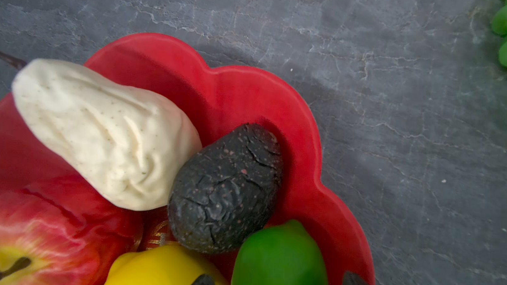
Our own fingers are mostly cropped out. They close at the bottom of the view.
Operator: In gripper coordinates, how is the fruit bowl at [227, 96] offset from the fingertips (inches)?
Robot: left: 1.1 inches, up: 2.6 inches, forward: 2.8 inches
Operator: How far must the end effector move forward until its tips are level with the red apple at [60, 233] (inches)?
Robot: 0.6 inches
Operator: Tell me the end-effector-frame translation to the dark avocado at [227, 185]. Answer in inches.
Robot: left: 0.9 inches, up: 1.3 inches, forward: 1.1 inches
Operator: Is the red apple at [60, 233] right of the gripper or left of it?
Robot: left
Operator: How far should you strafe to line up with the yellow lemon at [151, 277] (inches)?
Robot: left: 2.4 inches
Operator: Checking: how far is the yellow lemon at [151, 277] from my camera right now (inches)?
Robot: 4.0 inches
